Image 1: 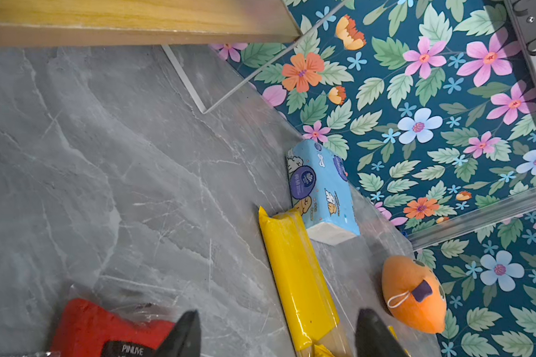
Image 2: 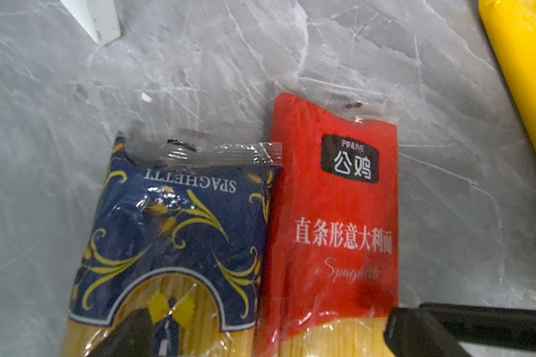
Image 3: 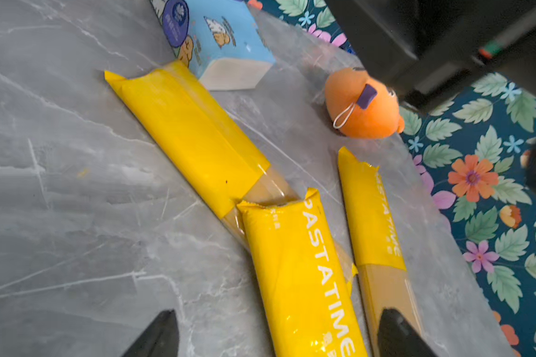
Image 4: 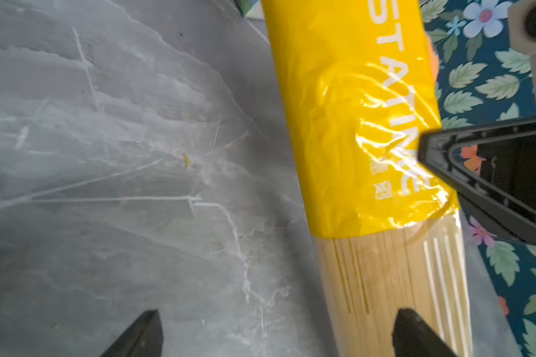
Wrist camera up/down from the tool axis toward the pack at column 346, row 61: up
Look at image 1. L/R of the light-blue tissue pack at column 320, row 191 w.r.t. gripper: right
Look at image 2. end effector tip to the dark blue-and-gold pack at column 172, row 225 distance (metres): 0.06
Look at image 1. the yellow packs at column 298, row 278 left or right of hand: right
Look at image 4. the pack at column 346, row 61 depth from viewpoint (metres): 0.16
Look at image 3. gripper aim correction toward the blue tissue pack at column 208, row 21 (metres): left 0.07, then up 0.05
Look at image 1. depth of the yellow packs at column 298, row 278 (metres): 0.37
